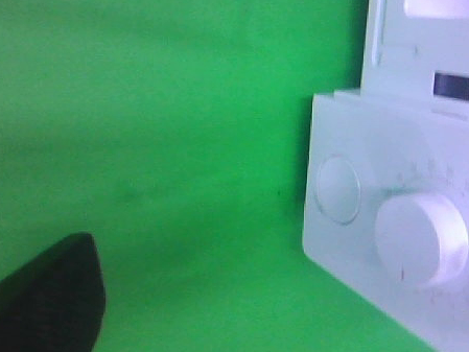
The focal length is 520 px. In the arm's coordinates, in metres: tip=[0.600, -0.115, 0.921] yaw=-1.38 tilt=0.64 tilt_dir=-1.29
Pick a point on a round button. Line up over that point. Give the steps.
Round button: at (420, 228)
Where the gripper would land: (89, 117)
Offset right in the picture: about 0.088 m
Offset up in the picture: about -0.033 m
Picture right, in the arm's axes = (cos(yaw), sin(yaw)) = (cos(-1.38), sin(-1.38)) = (0.190, -0.982)
Picture up, in the arm's axes = (-sin(yaw), cos(yaw)) = (0.982, 0.190)
Move = offset right * picture right + offset up * picture up = 0.088 * (0.190, -0.982) + (-0.033) * (0.982, 0.190) = (-0.016, -0.093) m
Goal = tip + move = (0.600, -0.115) + (-0.016, -0.093) = (0.584, -0.208) m
Length of the move = sqrt((-0.016)^2 + (-0.093)^2) = 0.094 m
Lined up before moving (within 0.02 m)? 0.094 >= 0.02, so no
